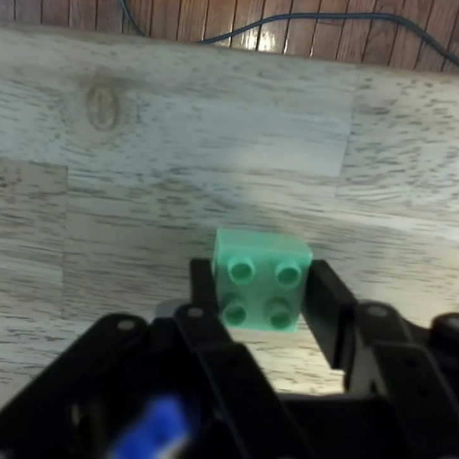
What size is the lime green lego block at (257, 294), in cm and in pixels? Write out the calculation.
Real size ≈ 3.4 cm
Endpoints: (253, 329), (265, 233)
Size in the image = √((265 - 253)² + (329 - 233)²) = 97 px
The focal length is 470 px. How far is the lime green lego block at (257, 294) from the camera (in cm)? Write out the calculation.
Distance from the camera = focal length × real size / size in the image = 470 × 3.4 / 97 = 16.5 cm
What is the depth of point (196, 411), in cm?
10.4
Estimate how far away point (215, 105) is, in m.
0.158
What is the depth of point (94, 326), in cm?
11.9
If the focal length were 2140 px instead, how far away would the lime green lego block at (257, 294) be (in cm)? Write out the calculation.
Distance from the camera = focal length × real size / size in the image = 2140 × 3.4 / 97 = 75.0 cm
